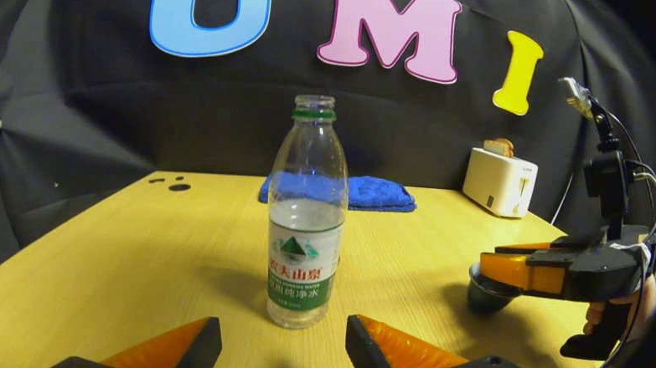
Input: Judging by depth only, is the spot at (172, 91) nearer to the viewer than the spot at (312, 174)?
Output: no
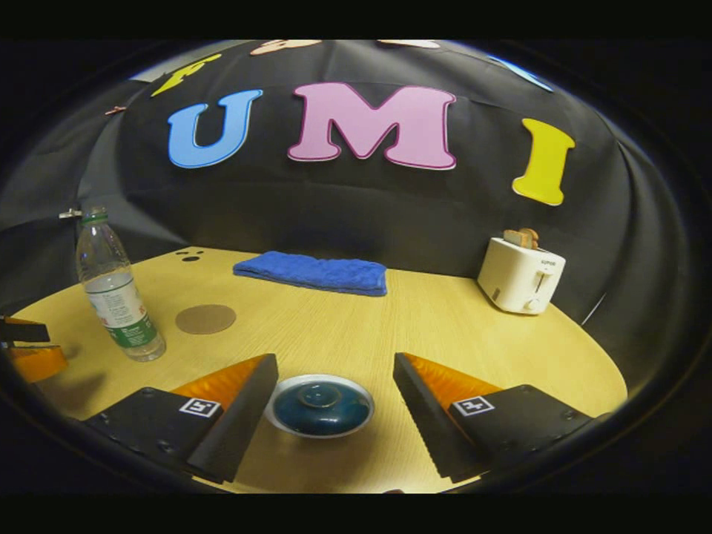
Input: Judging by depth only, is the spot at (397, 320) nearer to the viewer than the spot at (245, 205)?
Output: yes
